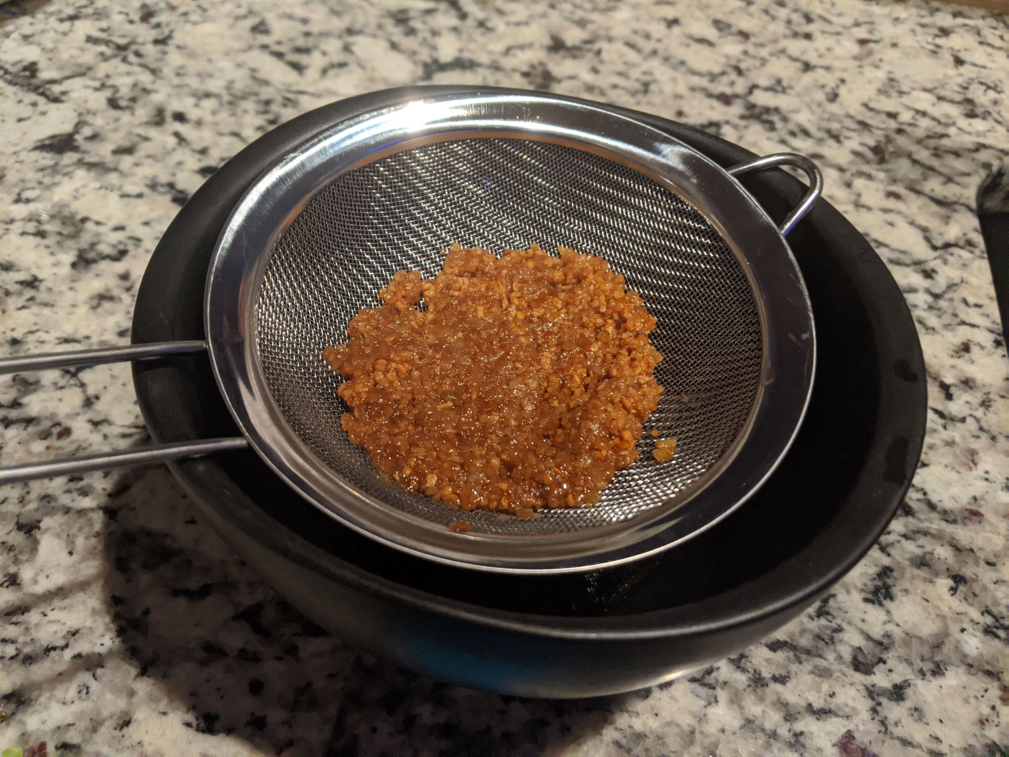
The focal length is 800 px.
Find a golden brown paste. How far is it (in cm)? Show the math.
Location: (501, 380)
Endpoints: (341, 392), (659, 359)
Size in pixels = √((659 - 341)² + (392 - 359)²) = 320 px
Physical size ≈ 8.6 cm
Distance from the camera = focal length × physical size / size in pixels = 800 × 8.6 / 320 = 21.5 cm
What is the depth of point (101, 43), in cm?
30.6
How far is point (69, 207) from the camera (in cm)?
25.7
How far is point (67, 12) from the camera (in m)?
0.312
